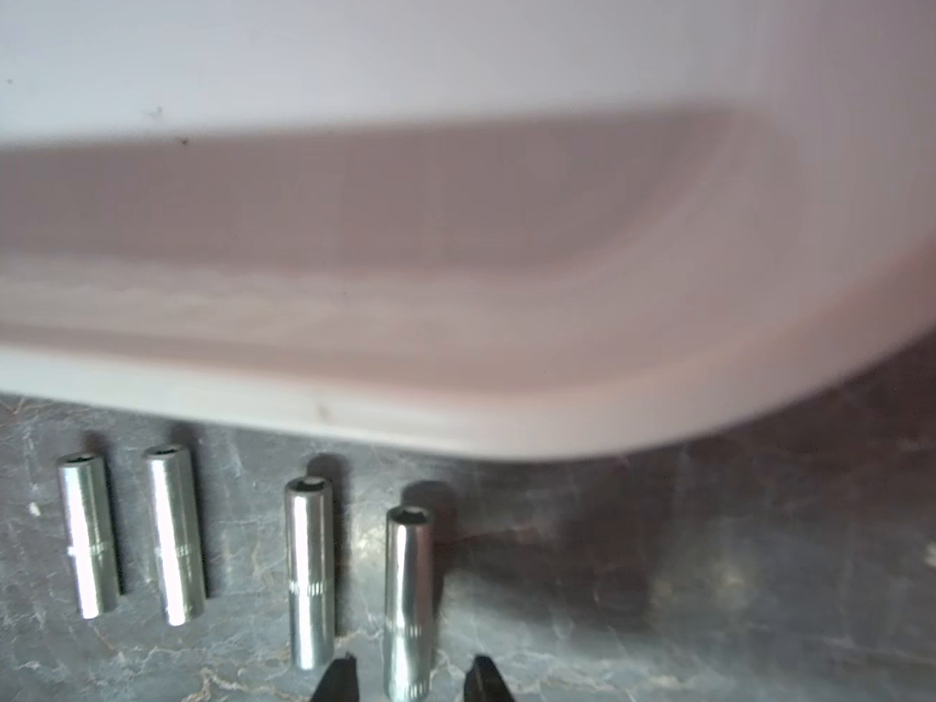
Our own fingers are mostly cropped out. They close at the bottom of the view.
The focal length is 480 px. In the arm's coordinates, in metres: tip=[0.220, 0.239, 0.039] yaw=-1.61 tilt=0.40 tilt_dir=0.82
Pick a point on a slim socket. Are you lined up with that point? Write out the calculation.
Slim socket: at (409, 588)
Going straight down, the gripper lands at: (442, 605)
Error right in the picture: about -0.007 m
Error up in the picture: about 0.007 m
Picture right, in the arm's axes = (cos(yaw), sin(yaw)) = (cos(-1.61), sin(-1.61)) = (-0.039, -0.999)
Picture up, in the arm's axes = (-sin(yaw), cos(yaw)) = (0.999, -0.039)
Move = error right * picture right + error up * picture up = -0.007 * (-0.039, -0.999) + 0.007 * (0.999, -0.039) = (0.007, 0.007) m
Target = tip + move = (0.220, 0.239) + (0.007, 0.007) = (0.227, 0.246) m
Length of the move = sqrt(0.007^2 + 0.007^2) = 0.010 m
Lined up (within 0.02 m)? 0.010 < 0.02, so yes
